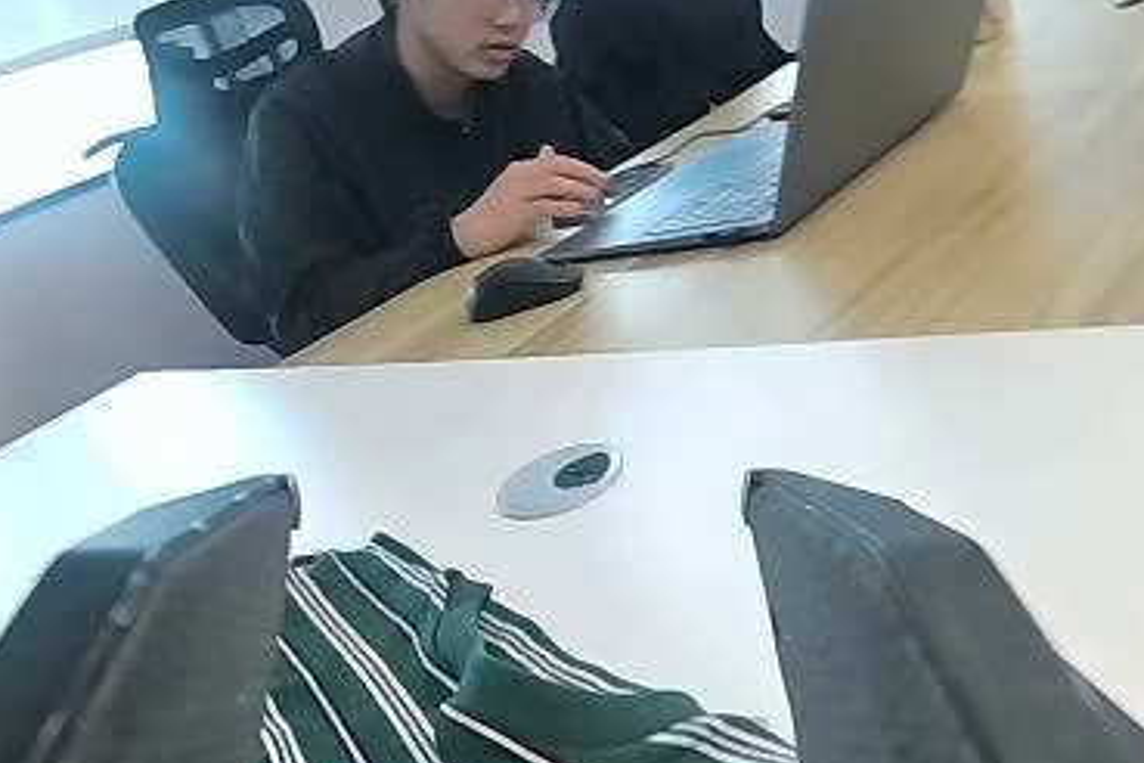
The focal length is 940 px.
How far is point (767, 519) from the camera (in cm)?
9.9
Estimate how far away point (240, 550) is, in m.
0.087
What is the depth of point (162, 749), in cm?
7.0
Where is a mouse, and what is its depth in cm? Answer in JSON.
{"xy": [522, 283], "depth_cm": 73.5}
